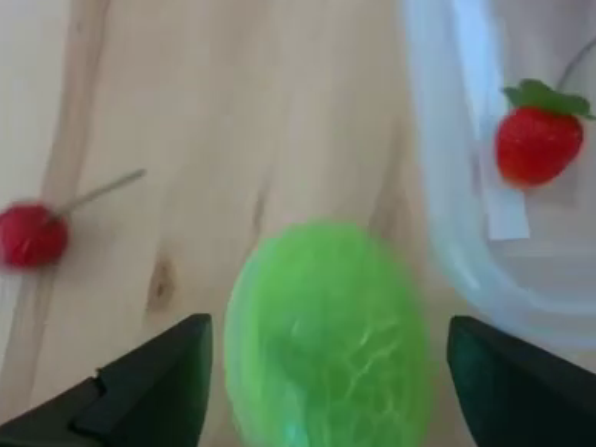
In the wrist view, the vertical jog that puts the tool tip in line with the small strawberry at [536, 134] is 38mm up.
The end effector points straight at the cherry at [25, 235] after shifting 91mm to the left and 7mm up.
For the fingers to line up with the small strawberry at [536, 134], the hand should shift 61mm to the right.
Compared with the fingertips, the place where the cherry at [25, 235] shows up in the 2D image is higher.
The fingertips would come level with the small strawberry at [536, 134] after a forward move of 48mm.
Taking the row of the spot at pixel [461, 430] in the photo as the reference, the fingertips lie above it.
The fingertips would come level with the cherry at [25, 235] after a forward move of 47mm.
